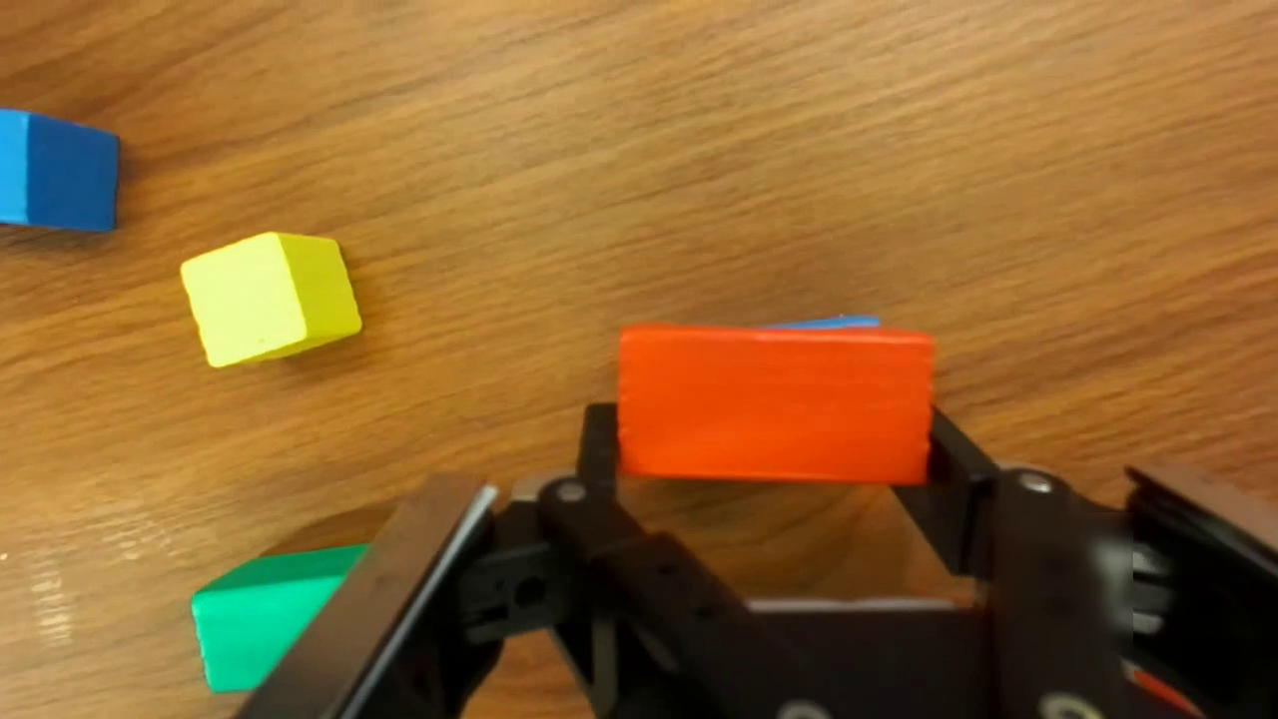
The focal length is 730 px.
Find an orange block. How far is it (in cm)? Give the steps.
Location: (776, 404)
Endpoints: (617, 398), (931, 407)
Apparent span = sqrt((931 - 617)**2 + (407 - 398)**2) = 314 px
Actual span ~ 6.3 cm
Depth = focal length * actual span / apparent span = 730 * 6.3 / 314 = 14.6 cm
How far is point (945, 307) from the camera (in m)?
0.190
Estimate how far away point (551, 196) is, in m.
0.201
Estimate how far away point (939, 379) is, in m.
0.192
